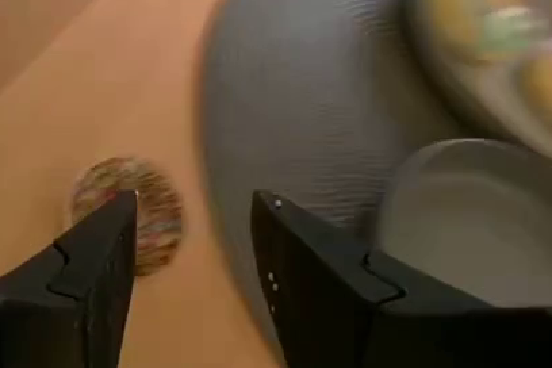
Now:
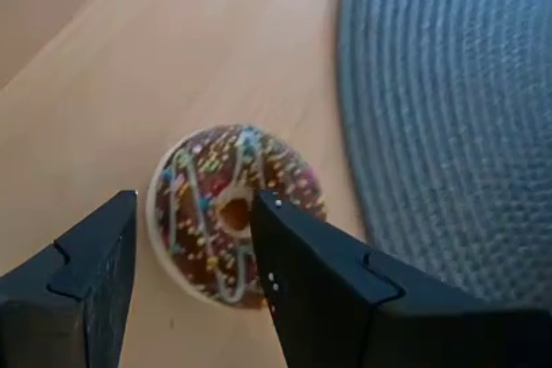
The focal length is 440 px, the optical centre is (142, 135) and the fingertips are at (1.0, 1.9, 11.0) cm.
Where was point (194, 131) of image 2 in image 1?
[95, 160]
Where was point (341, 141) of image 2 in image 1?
[199, 157]
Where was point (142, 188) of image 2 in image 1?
[60, 201]
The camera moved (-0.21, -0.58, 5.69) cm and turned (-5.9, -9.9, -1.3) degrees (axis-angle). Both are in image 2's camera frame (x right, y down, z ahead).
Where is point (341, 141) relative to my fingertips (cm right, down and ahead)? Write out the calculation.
Match in image 1: (199, 157)
Lens distortion: small
Without the rotation = (199, 157) rotated by (5.9, 9.9, 1.3) degrees = (279, 114)
Parallax in x = 279 − 341 = -62 px
Pixels from centre = 279 − 142 = 137 px
Depth = (focal length × move right − pixels from centre × move ahead) ÷ parallax = (440 × (-0.21) − 137 × 5.69) ÷ (-62) = (-92.4 − 779.53) ÷ (-62) = -871.93 ÷ (-62) = 14.1 cm
Right of the camera = (x − centre x) × depth ÷ focal length = (341 − 142) × 14.1 ÷ 440 = 6.4 cm
Down from the camera = (y − centre y) × depth ÷ focal length = (141 − 135) × 14.1 ÷ 440 = 0.2 cm
Offset = (right, down, depth) − fingertips = (6.4, 0.2, 14.1) − (1.0, 1.9, 11.0) = (5.4, -1.7, 3.1) cm
Between the fingers? no
